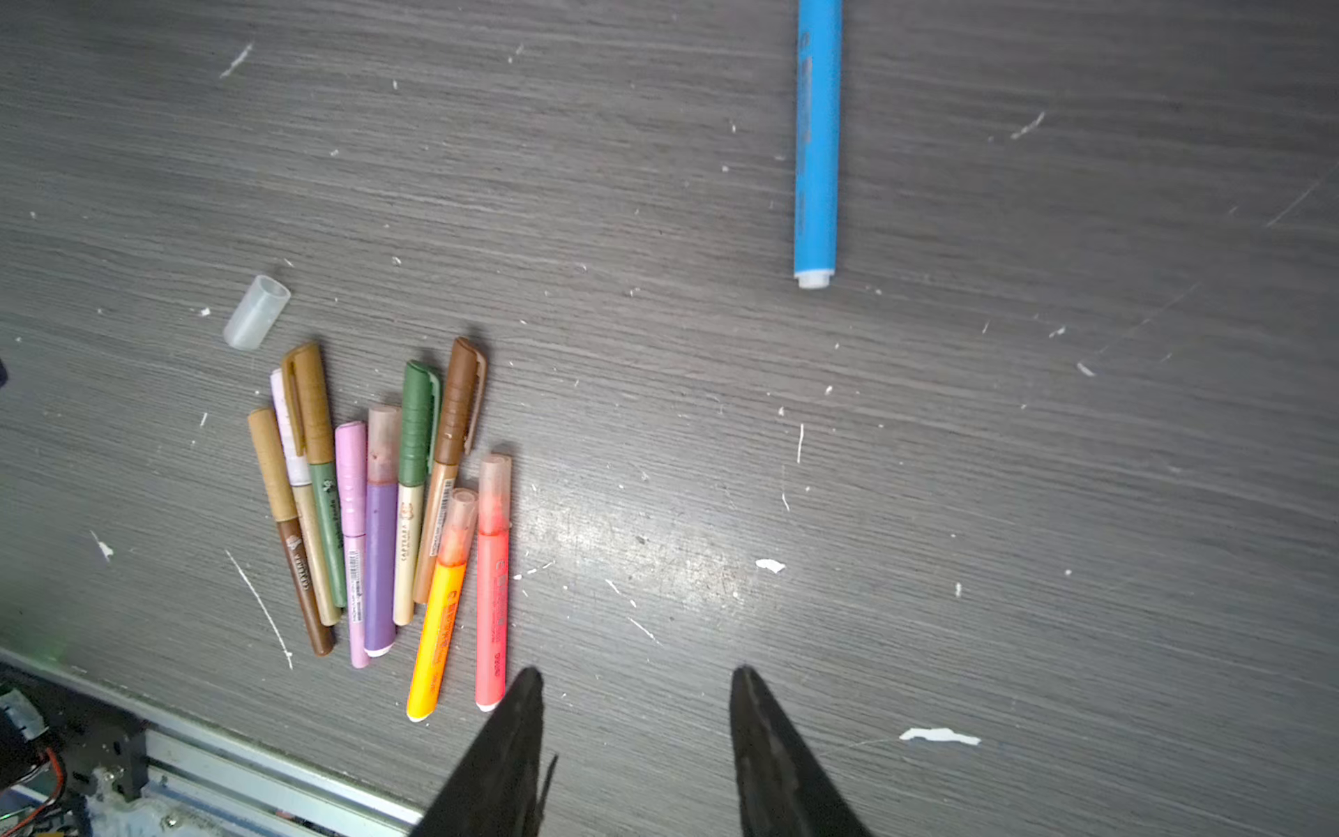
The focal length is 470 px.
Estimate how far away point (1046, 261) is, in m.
0.18
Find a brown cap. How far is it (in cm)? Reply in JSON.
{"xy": [467, 373], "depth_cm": 22.3}
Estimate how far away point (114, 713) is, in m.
0.33
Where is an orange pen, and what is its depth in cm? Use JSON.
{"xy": [462, 510], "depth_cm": 23.6}
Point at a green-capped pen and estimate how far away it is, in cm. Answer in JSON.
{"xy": [420, 408], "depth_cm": 23.1}
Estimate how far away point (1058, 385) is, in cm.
18.5
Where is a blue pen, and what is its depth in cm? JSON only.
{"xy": [820, 259], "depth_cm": 18.2}
